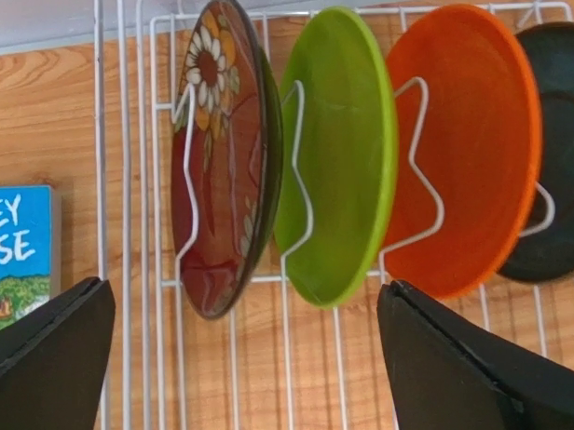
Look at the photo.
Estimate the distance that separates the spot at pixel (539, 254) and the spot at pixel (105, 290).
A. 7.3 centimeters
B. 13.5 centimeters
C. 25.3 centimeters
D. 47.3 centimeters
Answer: C.
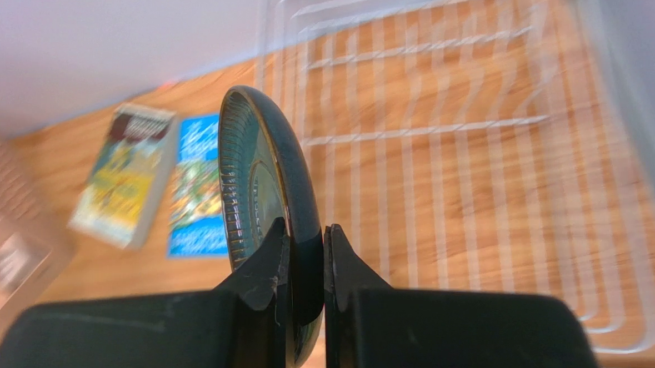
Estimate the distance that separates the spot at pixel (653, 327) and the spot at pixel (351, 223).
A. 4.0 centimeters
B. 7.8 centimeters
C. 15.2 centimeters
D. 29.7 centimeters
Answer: D.
